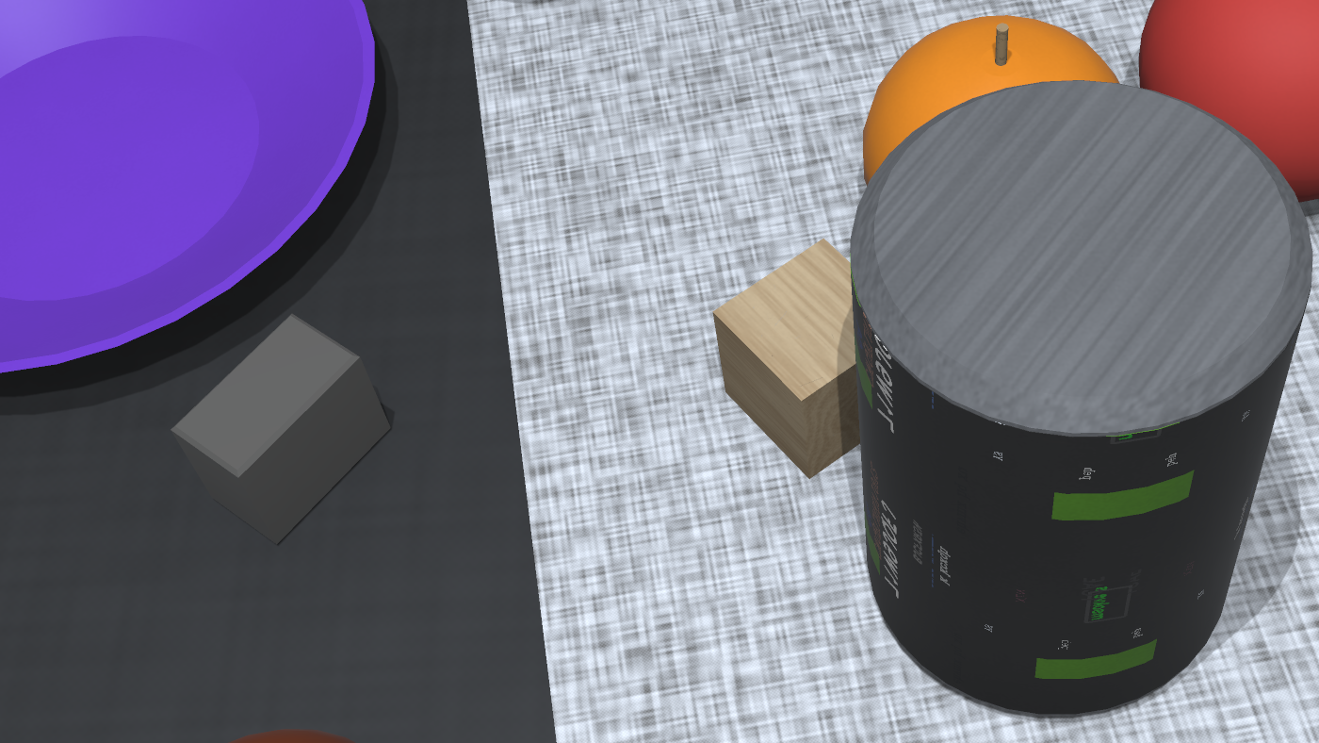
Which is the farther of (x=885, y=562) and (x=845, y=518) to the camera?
(x=845, y=518)

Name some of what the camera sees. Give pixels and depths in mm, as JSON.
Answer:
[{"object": "can", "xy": [1067, 385], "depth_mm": 280}]

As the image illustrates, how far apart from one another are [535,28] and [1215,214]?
24.6 cm

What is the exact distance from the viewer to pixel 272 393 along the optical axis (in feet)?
1.308

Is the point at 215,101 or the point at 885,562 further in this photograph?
the point at 215,101

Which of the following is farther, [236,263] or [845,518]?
[236,263]

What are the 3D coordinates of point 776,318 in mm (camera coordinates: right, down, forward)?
(25, -11, 393)

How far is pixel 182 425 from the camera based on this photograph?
397 mm

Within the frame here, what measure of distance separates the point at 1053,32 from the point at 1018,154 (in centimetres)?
10.5

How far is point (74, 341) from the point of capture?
427 millimetres

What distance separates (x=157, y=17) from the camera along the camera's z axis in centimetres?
51.0

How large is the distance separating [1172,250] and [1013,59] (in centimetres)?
11.2

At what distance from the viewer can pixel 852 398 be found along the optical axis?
393mm

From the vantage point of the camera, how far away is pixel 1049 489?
11.57 inches

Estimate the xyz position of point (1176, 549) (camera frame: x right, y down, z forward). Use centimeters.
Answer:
(8.9, 3.0, 31.4)

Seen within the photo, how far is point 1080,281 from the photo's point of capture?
29.1cm

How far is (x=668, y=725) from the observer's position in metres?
0.375

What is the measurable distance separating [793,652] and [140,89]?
24.5 centimetres
